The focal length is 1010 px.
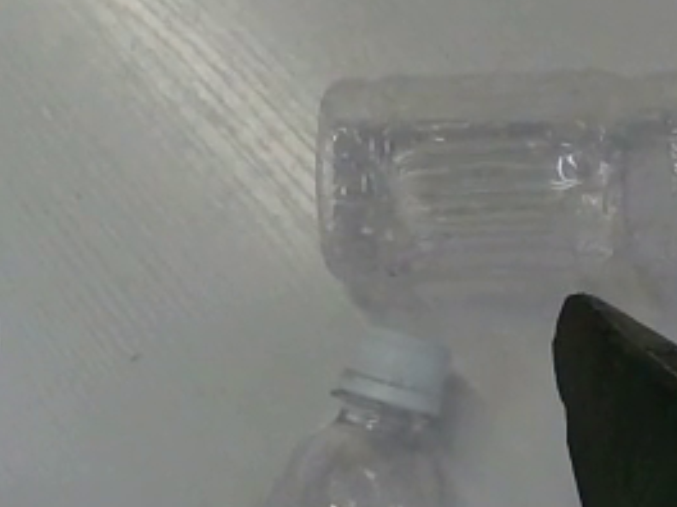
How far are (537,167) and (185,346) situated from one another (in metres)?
0.13

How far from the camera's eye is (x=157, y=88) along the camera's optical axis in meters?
0.35

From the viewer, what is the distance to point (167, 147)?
349 millimetres

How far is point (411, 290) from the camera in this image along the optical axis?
33.6 centimetres

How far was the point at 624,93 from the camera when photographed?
33.8 centimetres

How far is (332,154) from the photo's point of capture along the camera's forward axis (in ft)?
1.13

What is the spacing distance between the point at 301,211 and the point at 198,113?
5.0 centimetres

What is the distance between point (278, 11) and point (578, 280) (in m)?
0.14

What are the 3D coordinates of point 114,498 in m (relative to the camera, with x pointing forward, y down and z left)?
(0.337, 0.081, 0.075)

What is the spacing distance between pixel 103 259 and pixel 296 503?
4.11 inches

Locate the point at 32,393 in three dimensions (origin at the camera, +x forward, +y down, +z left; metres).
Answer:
(0.343, 0.047, 0.104)

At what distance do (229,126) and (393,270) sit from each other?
76 mm

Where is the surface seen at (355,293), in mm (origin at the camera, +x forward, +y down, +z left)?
(338, 13, -5)

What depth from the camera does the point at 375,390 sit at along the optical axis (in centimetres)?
28.9

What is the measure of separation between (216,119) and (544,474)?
0.527 feet

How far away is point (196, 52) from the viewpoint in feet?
1.16

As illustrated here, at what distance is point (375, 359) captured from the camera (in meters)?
0.29

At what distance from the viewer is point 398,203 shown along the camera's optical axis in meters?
0.34
